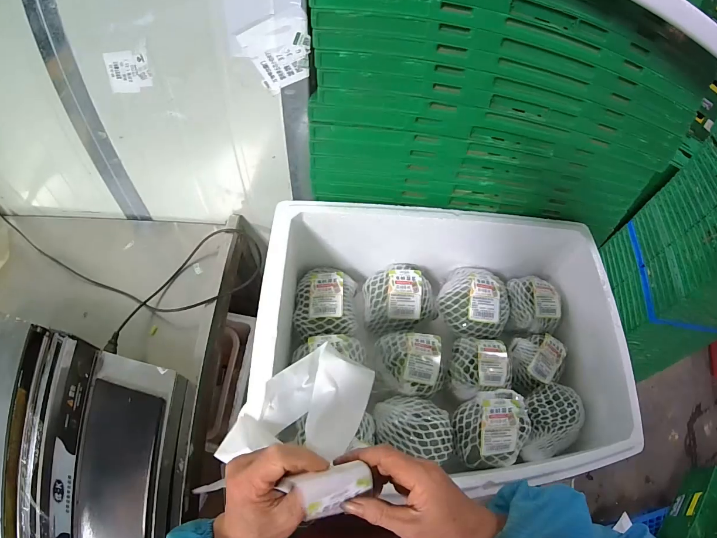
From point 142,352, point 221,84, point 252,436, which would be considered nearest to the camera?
point 252,436

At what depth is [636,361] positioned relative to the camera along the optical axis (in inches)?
41.40

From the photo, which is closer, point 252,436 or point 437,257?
point 252,436

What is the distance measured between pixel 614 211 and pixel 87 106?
991 millimetres

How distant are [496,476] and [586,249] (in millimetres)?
414

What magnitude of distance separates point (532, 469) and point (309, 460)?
28.7 cm

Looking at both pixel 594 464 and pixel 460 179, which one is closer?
pixel 594 464

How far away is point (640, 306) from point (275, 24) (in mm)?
1214

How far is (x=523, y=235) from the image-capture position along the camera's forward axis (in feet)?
1.952

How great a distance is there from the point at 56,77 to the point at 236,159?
0.394 meters

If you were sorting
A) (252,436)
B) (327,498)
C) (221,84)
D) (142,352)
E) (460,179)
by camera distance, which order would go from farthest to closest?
(142,352), (460,179), (221,84), (252,436), (327,498)

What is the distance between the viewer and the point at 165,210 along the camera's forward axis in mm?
715

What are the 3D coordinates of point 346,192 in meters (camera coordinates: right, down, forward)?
(-0.019, -0.125, 0.580)

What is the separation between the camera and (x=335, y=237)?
1.894ft

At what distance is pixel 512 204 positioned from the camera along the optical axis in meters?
0.577

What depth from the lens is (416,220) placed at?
55.8cm

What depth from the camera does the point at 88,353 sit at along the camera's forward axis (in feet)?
1.472

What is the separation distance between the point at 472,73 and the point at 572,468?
1.705 feet

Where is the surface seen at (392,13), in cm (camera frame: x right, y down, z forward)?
(4.0, -28.8, 33.0)

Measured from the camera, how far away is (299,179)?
604mm

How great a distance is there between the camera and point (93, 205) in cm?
70.7

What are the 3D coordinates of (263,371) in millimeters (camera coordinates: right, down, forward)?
(-110, 119, 396)

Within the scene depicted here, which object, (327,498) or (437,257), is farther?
(437,257)
